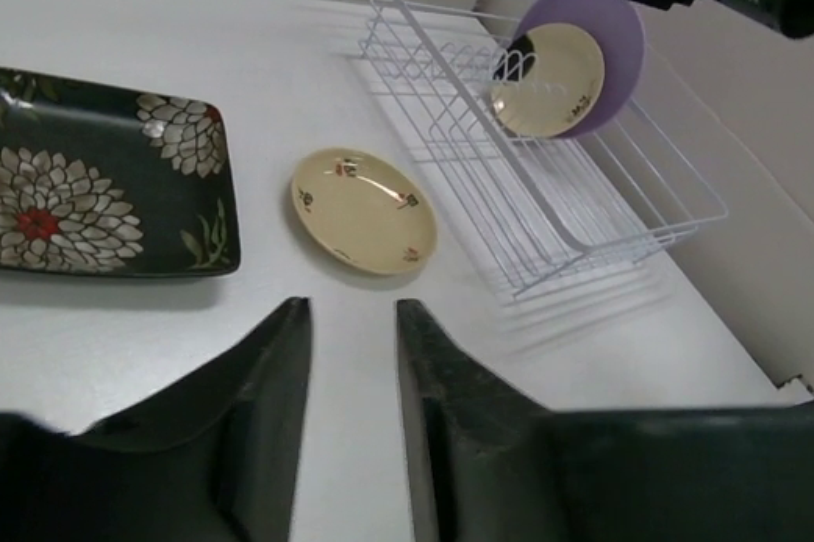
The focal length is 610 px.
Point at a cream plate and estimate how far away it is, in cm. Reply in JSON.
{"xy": [367, 216], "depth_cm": 58.8}
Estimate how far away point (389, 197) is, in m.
0.62
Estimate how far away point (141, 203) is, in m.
0.47
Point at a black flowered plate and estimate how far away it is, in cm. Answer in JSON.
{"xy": [91, 178], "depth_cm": 46.6}
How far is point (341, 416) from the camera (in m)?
0.45
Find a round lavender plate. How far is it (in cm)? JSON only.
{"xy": [580, 5], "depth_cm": 75.8}
